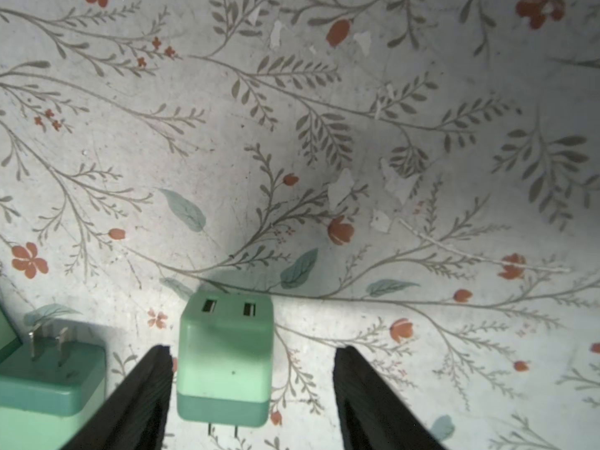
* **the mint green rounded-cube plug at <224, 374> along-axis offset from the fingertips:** 1.2cm
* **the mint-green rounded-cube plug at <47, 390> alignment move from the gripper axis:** left: 9.3cm and down: 3.5cm
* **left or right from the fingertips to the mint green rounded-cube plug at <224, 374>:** left
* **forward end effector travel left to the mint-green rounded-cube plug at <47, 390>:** 1.2cm
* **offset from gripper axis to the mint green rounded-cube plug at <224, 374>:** left: 1.5cm and down: 2.4cm
